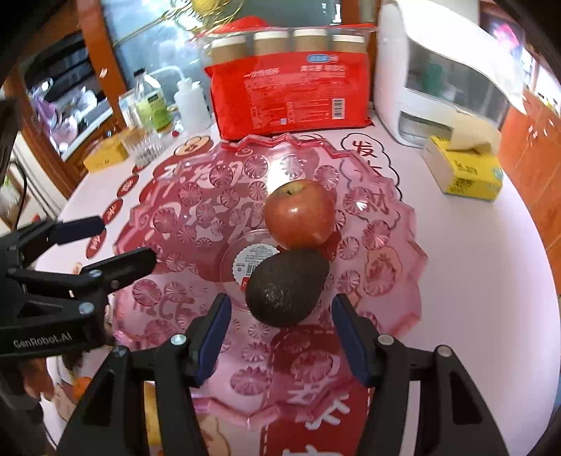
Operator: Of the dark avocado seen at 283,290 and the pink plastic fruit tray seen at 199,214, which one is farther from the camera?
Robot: the pink plastic fruit tray
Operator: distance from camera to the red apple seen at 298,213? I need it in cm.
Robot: 18 cm
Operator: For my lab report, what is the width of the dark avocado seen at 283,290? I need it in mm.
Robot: 53 mm
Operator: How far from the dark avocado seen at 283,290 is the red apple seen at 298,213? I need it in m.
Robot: 0.07 m
